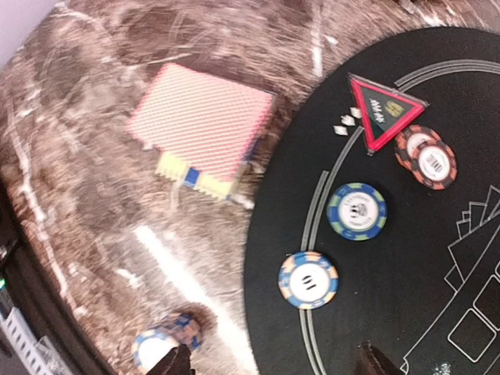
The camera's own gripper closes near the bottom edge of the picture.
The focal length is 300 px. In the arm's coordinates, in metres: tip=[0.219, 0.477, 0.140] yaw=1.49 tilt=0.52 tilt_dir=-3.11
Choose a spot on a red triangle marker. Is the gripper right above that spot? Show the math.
Red triangle marker: at (389, 109)
Spot straight below the gripper: (285, 294)
Gap right in the picture ≈ 0.086 m
Gap up in the picture ≈ 0.142 m
Picture right, in the arm's axes = (cos(yaw), sin(yaw)) = (cos(1.49), sin(1.49)) = (0.081, 0.997)
Picture up, in the arm's axes = (-sin(yaw), cos(yaw)) = (-0.997, 0.081)
Move = gap right × picture right + gap up × picture up = 0.086 × (0.081, 0.997) + 0.142 × (-0.997, 0.081) = (-0.135, 0.097) m
Target = tip + move = (0.219, 0.477) + (-0.135, 0.097) = (0.084, 0.574) m
Distance to move = √((-0.135)² + 0.097²) = 0.166 m
Lined up (within 0.02 m)? 0.166 ≥ 0.02, so no
